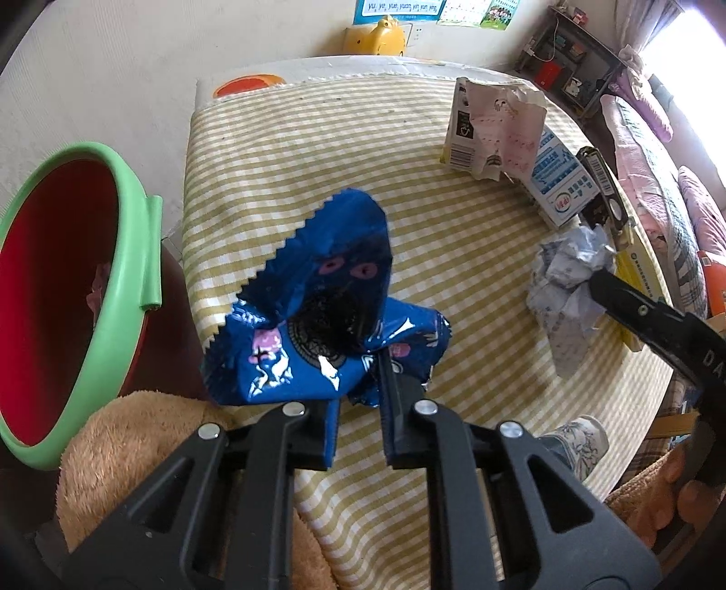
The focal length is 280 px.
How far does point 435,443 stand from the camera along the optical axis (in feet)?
0.208

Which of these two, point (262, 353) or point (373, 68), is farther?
point (373, 68)

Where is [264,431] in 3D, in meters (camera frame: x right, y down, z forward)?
(-0.027, 0.040, 0.067)

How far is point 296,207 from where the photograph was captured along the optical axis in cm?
16.0

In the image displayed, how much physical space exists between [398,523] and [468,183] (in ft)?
0.759

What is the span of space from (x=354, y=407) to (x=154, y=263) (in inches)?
5.29

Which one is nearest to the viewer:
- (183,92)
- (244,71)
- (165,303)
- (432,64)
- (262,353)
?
(262,353)

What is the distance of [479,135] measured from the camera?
16.4 cm

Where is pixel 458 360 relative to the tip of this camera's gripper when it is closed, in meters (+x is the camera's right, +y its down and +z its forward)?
(0.054, 0.006, 0.015)

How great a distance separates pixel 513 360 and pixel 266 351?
145 mm

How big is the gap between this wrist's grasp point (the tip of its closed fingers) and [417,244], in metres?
0.077

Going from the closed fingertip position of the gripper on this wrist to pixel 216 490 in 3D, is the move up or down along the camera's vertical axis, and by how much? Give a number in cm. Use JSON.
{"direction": "down", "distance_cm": 1.9}

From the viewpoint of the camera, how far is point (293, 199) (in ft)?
0.530

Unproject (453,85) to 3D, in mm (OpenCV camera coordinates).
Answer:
(109, -237, 256)

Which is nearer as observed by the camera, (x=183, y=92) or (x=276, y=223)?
(x=276, y=223)

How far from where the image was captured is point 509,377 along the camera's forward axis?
5.80 inches

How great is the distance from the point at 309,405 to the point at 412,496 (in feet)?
0.299

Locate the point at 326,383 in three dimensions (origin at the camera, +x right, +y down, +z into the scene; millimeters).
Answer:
(-11, 32, 87)

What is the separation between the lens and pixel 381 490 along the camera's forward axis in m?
0.114

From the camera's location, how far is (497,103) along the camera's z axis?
150 millimetres

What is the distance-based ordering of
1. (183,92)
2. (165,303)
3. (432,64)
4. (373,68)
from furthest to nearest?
(183,92) > (432,64) > (373,68) > (165,303)

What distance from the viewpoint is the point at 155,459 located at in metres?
0.060

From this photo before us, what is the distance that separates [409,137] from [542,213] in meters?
0.131

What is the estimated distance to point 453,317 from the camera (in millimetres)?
154

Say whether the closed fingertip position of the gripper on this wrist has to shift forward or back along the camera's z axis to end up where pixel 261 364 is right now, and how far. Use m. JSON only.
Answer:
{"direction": "back", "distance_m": 0.053}

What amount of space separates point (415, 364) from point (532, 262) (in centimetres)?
13.2
